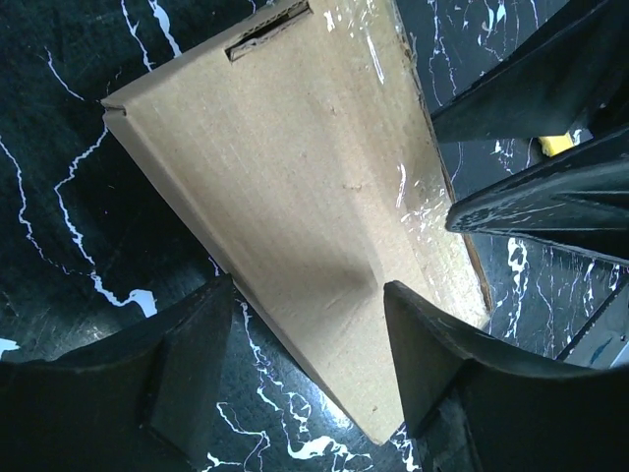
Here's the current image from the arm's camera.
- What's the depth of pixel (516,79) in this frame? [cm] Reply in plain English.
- From where the picture was taken, pixel (516,79) is about 15.1 cm away.
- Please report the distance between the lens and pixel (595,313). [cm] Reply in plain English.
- Measured from the camera, pixel (595,313) is 45.3 cm away.
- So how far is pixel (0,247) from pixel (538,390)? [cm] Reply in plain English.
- Taking depth into account, pixel (0,247) and pixel (538,390) are 15.4 cm apart.
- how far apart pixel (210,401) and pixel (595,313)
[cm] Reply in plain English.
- The distance of pixel (210,401) from pixel (595,313) is about 50.2 cm.
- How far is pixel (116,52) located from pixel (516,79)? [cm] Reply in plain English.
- The actual distance between pixel (116,52) and pixel (516,79) is close to 14.9 cm.
